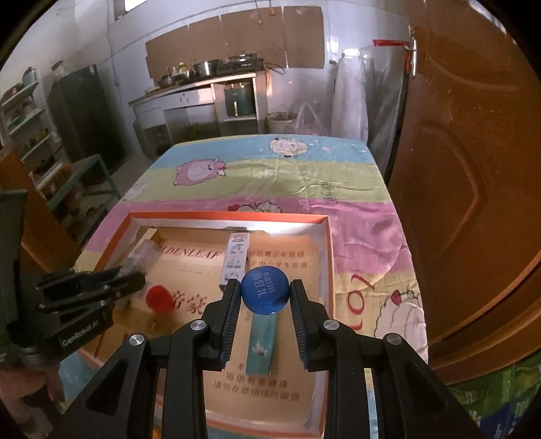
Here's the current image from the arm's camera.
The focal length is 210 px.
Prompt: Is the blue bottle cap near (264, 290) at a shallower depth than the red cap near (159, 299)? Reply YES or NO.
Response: YES

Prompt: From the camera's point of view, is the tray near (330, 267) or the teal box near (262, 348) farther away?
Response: The tray is the more distant one.

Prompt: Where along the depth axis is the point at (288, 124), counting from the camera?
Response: Roughly 149.8 cm.

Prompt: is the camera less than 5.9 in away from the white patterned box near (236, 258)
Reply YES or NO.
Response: NO

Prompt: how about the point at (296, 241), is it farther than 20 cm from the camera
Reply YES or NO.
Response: YES

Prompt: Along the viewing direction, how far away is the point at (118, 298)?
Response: Its depth is about 13.8 cm.

